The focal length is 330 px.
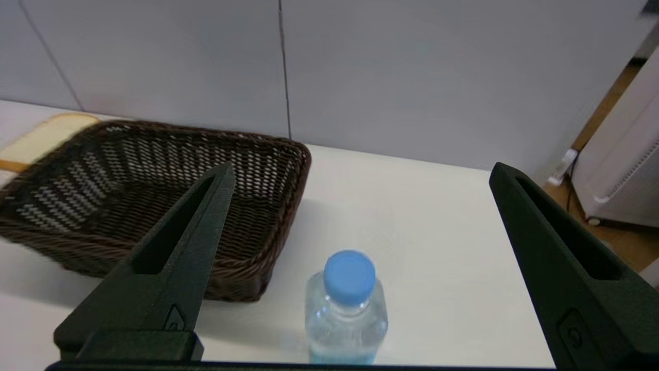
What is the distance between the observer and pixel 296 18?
1.391 ft

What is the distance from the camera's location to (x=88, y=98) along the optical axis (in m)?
0.583

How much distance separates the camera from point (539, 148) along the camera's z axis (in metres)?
0.488

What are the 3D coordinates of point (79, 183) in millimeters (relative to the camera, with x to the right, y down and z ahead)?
(-309, -5, 406)

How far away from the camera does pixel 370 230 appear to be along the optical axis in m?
0.435

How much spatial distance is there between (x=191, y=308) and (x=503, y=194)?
0.105 meters

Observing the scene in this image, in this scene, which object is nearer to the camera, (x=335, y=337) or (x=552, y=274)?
(x=552, y=274)

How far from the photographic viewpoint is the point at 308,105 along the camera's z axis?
513 mm

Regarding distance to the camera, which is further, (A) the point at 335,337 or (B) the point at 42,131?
(B) the point at 42,131

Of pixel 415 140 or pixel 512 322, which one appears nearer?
pixel 512 322

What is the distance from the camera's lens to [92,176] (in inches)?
16.67

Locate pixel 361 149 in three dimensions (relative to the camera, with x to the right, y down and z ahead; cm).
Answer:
(5.1, -6.3, 54.9)

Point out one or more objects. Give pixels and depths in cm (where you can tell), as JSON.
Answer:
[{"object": "wicker basket", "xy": [155, 201], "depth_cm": 45.1}, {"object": "soda water", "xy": [346, 309]}]

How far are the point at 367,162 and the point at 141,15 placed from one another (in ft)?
1.273

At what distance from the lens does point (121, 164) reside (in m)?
0.456

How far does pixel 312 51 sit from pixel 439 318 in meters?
0.366

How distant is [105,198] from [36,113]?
32.3 cm

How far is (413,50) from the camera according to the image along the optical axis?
425mm
